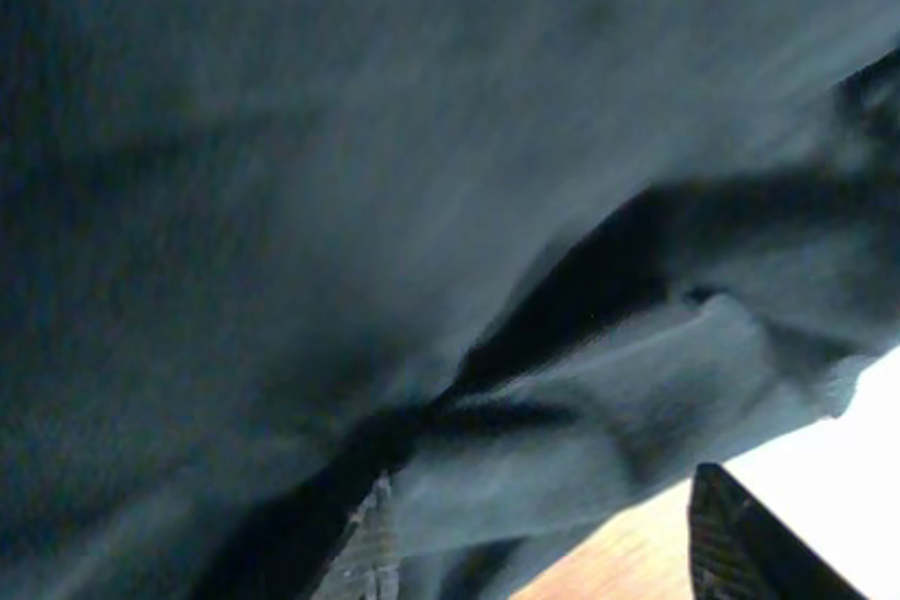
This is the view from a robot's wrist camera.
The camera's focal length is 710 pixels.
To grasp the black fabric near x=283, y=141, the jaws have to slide left.
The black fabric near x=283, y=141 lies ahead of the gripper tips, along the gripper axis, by 17 millimetres.
